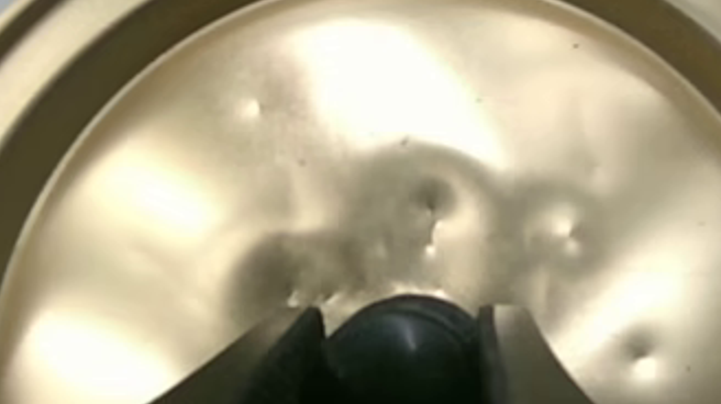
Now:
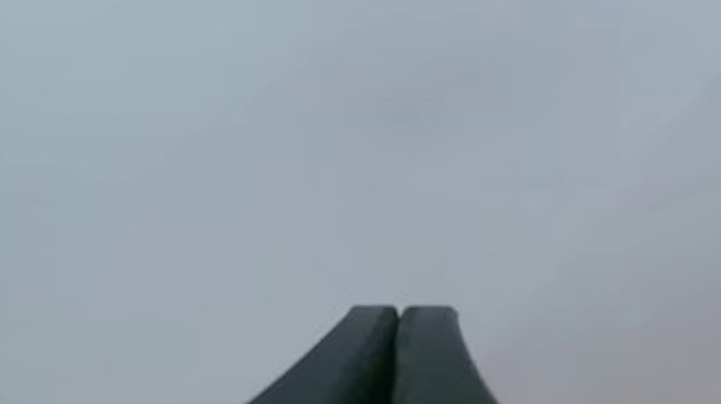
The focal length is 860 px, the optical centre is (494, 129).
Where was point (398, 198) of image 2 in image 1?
out of view
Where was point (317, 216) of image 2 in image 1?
out of view
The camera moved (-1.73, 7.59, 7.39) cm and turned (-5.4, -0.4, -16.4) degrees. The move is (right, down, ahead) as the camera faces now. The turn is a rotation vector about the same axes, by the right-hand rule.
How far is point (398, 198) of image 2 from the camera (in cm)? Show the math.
Match in image 1: out of view, so can't triangulate
Estimated depth ≈ 44.7 cm
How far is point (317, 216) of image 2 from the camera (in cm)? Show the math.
Match in image 1: out of view, so can't triangulate
Estimated depth ≈ 43.5 cm
